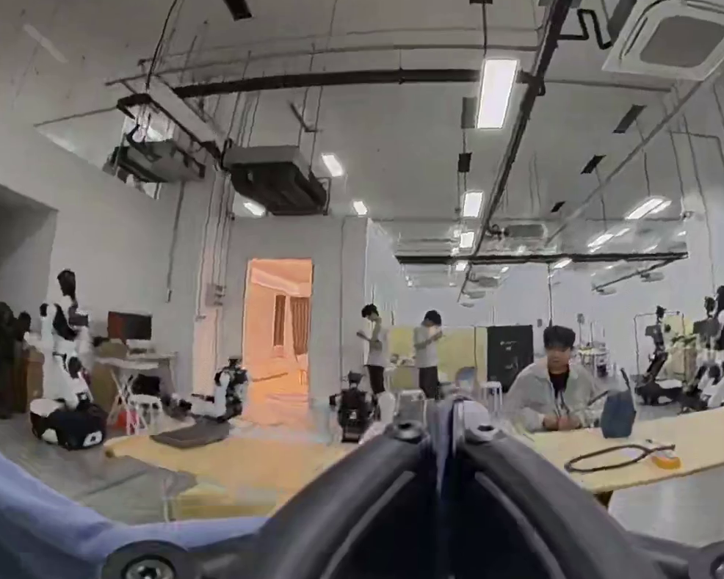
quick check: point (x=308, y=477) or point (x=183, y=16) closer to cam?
Point (x=308, y=477).
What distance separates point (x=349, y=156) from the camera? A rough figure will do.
~30 feet.
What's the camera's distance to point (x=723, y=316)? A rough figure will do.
~10 feet.
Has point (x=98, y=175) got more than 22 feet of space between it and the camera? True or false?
False.
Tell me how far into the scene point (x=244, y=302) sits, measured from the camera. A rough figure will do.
~22 feet.
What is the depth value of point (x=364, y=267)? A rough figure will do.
~21 feet.
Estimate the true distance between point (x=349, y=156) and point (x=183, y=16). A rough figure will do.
~16 feet.
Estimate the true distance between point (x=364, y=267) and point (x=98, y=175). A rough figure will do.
~13 feet.
